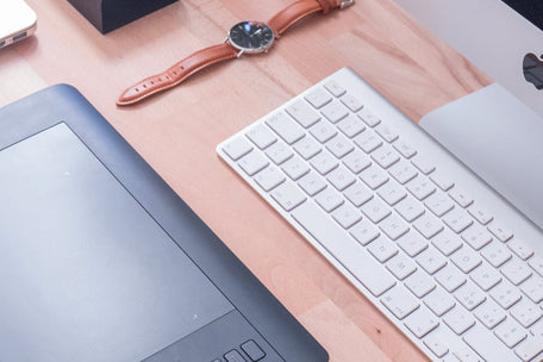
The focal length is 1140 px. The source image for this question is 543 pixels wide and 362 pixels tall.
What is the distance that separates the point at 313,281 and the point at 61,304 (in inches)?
7.7

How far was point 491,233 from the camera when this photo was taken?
2.97 feet

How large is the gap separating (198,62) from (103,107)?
0.10 m

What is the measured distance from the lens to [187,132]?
990mm

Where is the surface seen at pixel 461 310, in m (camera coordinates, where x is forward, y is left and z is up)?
(0.86, -0.14, -0.10)

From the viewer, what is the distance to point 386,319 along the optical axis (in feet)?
2.85

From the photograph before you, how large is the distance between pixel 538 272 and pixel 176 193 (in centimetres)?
29

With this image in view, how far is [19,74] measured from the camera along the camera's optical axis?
3.34ft

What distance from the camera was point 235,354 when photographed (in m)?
0.82

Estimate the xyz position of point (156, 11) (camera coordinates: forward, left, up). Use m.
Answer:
(1.08, 0.11, 0.16)

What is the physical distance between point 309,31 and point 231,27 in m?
0.07

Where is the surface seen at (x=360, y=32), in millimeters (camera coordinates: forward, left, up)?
(1085, -84, 141)

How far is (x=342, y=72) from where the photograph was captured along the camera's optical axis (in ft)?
3.34

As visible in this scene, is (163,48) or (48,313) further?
(163,48)

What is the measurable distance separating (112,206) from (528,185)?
0.34 m

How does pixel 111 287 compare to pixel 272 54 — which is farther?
pixel 272 54

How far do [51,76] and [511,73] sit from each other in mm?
402

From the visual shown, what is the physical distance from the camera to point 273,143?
3.18ft

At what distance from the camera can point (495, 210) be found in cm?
92

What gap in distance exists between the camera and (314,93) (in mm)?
1000
